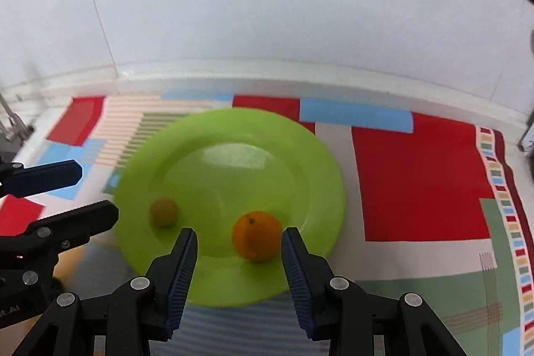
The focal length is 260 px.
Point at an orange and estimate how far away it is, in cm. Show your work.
Pixel: (256, 235)
Edge pixels: (252, 262), (260, 210)
Size in the image = √((260 − 252)² + (262 − 210)²) = 53 px
Actual size ≈ 4.0 cm
Distance = focal length × actual size / size in the image = 260 × 4.0 / 53 = 19.6 cm
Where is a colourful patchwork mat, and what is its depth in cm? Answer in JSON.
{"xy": [424, 178], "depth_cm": 23.7}
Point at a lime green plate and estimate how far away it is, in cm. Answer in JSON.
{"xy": [236, 137], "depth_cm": 28.6}
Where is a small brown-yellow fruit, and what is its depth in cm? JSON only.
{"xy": [163, 211], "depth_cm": 21.4}
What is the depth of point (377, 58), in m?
0.266
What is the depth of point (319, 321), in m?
0.063
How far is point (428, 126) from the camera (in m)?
0.275
